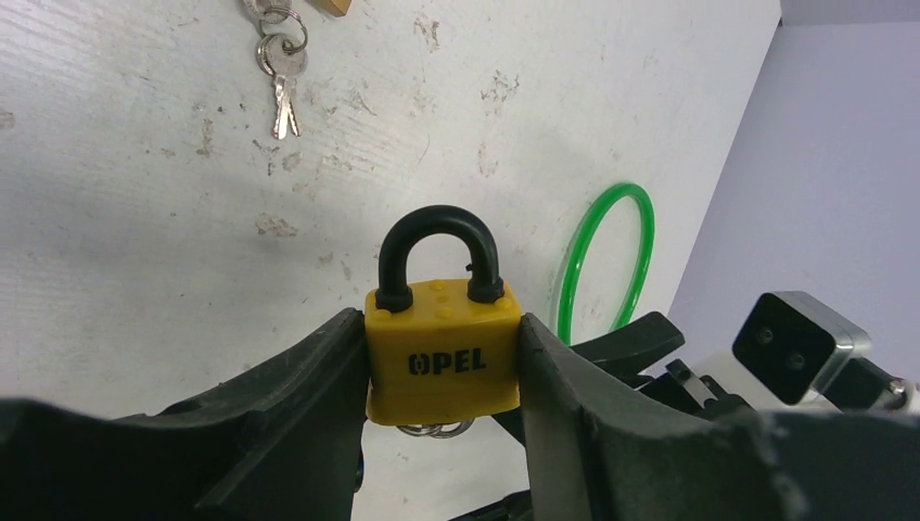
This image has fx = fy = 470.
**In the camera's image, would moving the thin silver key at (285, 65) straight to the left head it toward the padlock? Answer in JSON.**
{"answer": "no"}

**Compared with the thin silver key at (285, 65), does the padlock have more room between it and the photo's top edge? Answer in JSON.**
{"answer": "yes"}

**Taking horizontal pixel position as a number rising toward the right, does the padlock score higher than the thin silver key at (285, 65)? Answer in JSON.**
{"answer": "yes"}

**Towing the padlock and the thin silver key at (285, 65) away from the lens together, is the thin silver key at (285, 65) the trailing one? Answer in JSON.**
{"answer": "no"}

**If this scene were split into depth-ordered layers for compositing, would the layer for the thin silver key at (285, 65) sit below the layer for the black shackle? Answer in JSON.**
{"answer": "yes"}

